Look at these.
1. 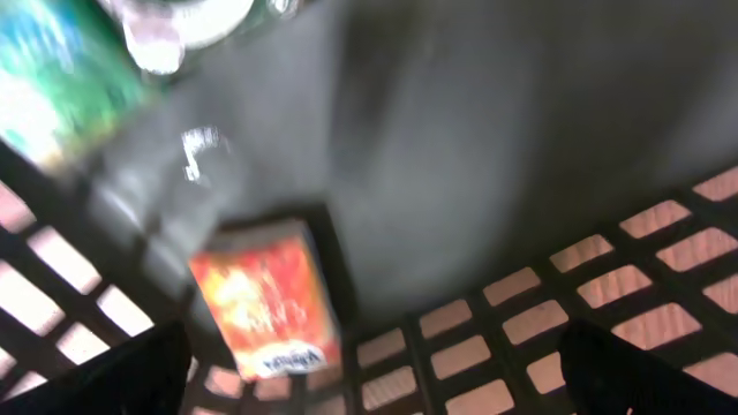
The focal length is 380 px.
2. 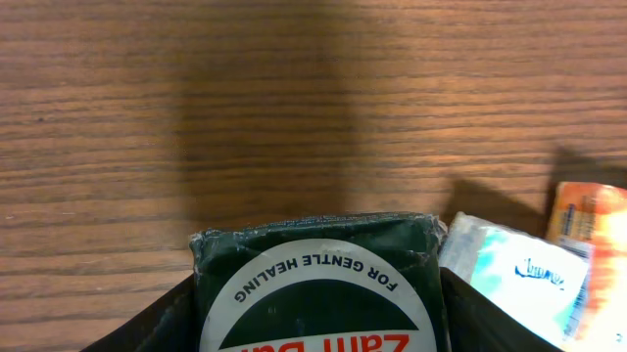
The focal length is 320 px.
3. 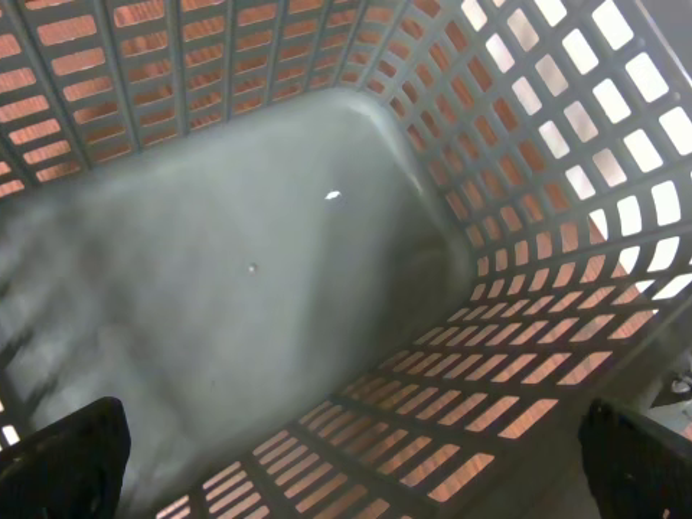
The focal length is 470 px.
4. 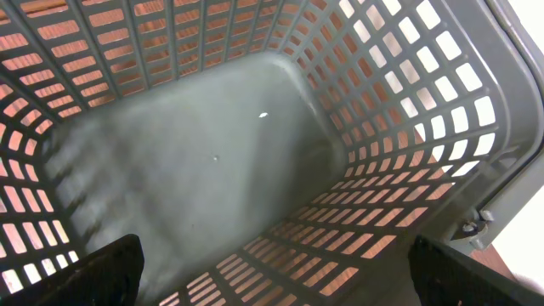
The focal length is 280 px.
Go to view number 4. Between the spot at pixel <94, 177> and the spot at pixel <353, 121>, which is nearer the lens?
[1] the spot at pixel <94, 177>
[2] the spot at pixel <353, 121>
1
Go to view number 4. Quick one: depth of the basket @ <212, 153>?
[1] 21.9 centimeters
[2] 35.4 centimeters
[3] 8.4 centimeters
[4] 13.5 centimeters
2
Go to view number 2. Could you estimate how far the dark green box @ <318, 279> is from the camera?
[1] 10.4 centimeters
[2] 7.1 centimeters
2
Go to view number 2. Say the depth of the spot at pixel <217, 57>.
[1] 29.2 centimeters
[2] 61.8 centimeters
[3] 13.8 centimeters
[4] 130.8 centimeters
3
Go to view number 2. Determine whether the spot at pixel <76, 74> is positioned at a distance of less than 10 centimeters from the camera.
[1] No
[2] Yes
1
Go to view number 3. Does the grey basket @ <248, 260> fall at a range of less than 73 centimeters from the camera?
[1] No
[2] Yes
2
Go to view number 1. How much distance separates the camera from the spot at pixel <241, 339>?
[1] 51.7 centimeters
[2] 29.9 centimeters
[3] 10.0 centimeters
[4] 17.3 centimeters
4
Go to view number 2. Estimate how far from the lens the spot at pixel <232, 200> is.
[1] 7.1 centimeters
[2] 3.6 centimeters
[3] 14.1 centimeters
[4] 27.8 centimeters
3
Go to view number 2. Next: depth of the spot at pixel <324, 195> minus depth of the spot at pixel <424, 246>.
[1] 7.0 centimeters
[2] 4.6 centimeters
1
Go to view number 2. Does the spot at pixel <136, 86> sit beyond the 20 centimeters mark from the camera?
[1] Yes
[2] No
2
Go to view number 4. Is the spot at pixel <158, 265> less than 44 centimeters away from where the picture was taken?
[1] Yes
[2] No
1
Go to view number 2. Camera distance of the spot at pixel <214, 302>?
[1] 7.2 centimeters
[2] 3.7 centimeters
1
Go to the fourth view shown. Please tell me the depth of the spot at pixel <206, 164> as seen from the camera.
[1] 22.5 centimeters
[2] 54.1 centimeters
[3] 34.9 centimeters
3
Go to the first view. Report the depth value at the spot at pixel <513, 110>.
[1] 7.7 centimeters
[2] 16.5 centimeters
2
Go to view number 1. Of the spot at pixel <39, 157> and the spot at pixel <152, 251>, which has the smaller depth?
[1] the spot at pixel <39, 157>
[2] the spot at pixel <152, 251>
1
